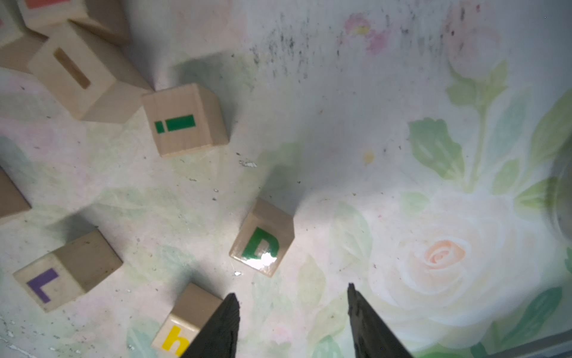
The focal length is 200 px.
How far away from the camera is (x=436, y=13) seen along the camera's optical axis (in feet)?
0.40

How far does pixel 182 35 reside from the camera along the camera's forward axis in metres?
0.12

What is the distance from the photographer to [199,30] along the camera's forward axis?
0.12 m

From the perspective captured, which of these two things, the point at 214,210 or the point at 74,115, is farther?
the point at 214,210

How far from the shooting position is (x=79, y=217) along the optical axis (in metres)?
0.14

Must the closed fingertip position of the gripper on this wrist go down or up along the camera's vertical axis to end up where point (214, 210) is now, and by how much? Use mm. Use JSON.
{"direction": "up", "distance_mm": 33}

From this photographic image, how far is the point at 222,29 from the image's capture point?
11.9cm

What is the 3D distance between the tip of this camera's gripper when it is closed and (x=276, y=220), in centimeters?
4.2

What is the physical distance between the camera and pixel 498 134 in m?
0.14

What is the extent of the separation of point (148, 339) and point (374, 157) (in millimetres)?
223

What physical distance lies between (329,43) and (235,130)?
0.253ft

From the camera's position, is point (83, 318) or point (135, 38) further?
point (83, 318)

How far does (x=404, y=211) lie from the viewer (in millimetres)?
147

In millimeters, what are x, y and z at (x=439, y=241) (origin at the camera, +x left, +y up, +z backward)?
(-115, -41, -153)

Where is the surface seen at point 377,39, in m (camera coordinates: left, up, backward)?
(-0.055, 0.082, -0.123)

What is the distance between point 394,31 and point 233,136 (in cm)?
11.6

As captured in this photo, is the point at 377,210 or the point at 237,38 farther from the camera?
the point at 377,210

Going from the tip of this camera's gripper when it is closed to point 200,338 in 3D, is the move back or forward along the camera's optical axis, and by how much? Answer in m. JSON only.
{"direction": "back", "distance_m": 0.028}

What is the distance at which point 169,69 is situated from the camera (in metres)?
0.12

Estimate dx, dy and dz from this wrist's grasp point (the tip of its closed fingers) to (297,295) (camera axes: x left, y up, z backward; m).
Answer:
(-0.007, -0.032, -0.064)

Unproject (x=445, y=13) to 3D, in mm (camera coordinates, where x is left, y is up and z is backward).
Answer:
(-95, 96, -121)

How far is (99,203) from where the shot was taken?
0.459 ft

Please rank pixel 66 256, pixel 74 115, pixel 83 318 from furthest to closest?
pixel 83 318
pixel 66 256
pixel 74 115

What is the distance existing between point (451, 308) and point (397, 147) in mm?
138

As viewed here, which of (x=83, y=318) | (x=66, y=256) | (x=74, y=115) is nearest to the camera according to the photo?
(x=74, y=115)

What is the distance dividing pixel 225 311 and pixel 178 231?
0.09m

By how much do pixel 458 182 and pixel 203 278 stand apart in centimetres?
19.9
